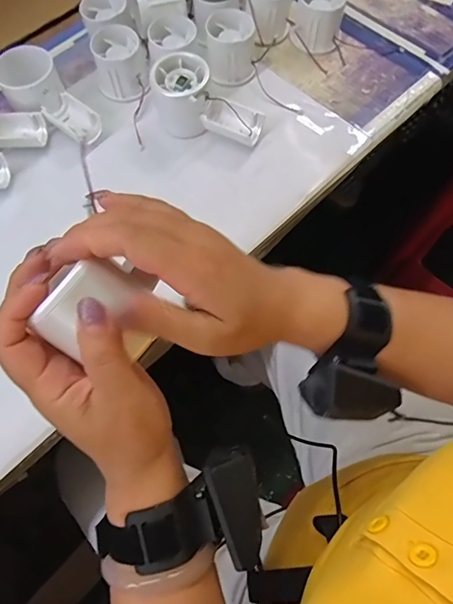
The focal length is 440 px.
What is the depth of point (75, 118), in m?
0.45
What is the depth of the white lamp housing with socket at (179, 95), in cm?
44.4
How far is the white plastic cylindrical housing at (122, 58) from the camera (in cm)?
47.4
